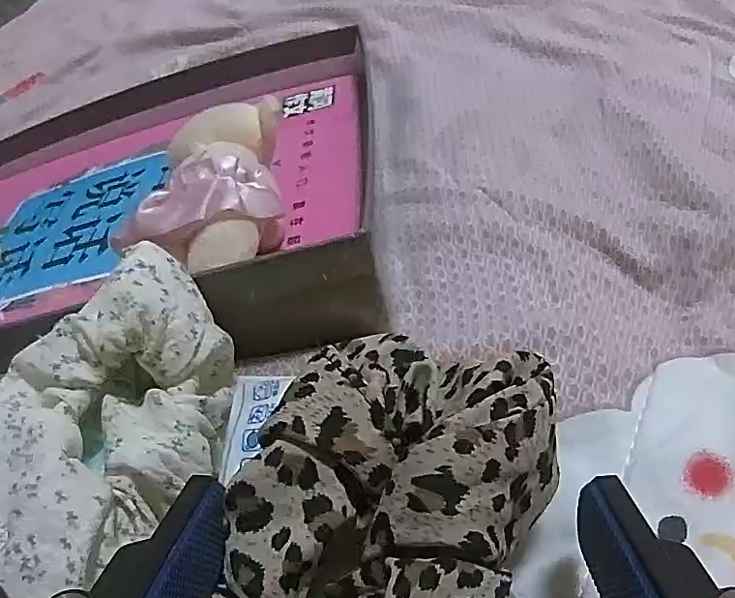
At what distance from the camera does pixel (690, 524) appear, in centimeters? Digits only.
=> 12.1
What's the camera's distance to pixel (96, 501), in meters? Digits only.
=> 0.112
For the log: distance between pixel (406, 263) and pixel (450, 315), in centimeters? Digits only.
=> 3.2
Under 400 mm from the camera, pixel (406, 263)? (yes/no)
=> yes
